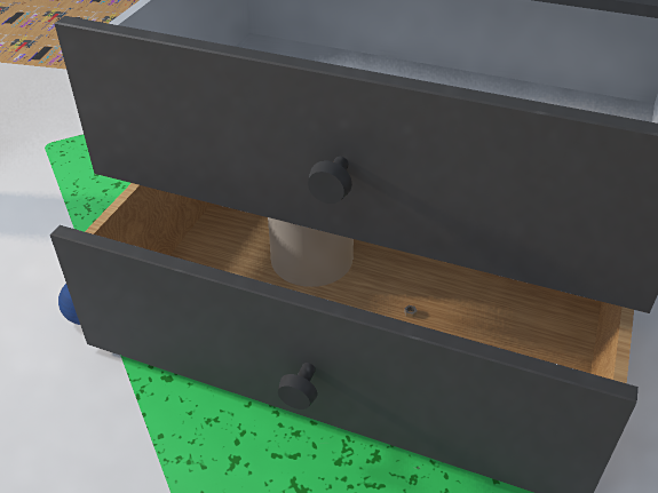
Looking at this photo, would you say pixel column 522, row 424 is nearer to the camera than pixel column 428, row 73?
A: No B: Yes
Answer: B: Yes
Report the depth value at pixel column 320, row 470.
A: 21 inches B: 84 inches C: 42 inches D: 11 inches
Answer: A: 21 inches
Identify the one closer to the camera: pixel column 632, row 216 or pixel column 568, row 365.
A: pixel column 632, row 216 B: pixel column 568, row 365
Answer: A: pixel column 632, row 216
